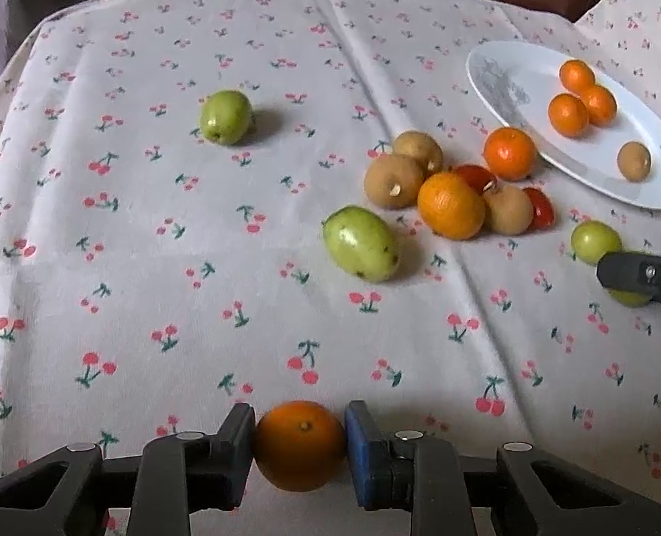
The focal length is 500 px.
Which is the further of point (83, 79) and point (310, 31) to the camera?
point (310, 31)

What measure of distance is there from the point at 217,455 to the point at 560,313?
186 mm

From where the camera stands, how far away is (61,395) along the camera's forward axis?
162 millimetres

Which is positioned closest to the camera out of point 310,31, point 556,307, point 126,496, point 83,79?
point 126,496

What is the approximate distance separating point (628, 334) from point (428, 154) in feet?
0.47

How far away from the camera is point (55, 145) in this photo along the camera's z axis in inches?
9.63

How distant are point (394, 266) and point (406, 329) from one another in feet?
0.09

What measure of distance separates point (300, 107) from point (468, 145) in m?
0.11

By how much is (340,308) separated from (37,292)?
0.13 meters

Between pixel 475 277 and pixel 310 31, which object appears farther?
pixel 310 31

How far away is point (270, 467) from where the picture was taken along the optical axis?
0.13 metres

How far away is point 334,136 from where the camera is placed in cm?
28.2

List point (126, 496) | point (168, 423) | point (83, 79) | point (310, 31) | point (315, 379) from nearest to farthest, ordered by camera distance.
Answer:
point (126, 496) < point (168, 423) < point (315, 379) < point (83, 79) < point (310, 31)

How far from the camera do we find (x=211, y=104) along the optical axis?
0.822ft

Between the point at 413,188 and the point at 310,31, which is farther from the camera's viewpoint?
the point at 310,31

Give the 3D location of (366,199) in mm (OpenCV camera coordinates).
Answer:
(18, -35, 253)

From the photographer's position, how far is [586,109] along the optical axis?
0.31 metres

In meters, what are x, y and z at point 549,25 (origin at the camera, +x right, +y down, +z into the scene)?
(0.244, -0.269, 0.468)

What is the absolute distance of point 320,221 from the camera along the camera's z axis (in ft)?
0.78

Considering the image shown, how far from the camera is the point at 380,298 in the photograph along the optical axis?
0.22 meters

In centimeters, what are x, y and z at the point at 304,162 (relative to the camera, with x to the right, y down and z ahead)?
(-1.4, -5.7, 26.4)

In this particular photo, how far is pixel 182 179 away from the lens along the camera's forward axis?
243 millimetres

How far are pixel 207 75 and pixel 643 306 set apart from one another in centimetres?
30.1
